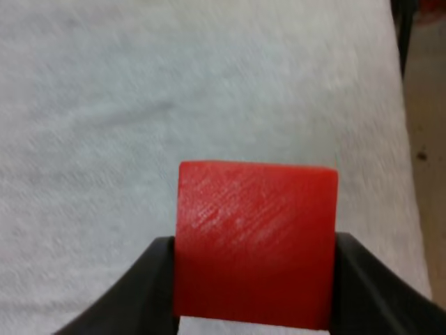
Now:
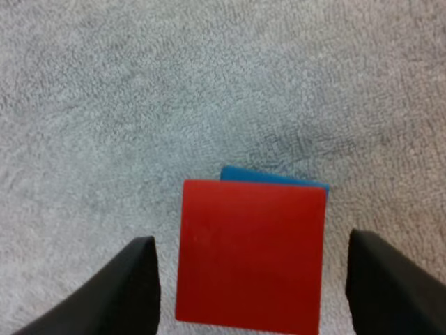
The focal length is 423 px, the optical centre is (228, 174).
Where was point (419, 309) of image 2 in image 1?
on the gripper
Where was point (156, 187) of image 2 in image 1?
hidden
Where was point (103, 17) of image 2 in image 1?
[177, 138]
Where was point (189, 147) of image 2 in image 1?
hidden
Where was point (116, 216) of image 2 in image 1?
hidden
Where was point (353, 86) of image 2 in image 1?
hidden
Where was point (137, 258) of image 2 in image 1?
on the gripper
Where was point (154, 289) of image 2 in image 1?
on the gripper
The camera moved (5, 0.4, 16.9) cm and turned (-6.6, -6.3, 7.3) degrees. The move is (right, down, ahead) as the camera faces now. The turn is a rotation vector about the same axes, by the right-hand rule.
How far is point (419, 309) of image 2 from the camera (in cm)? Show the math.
Same point in image 1: it moves with the camera, so can't triangulate
Depth by eye: about 7.9 cm
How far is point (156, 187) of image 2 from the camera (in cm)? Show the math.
Same point in image 1: hidden, so can't triangulate
Depth by eye: about 20.2 cm
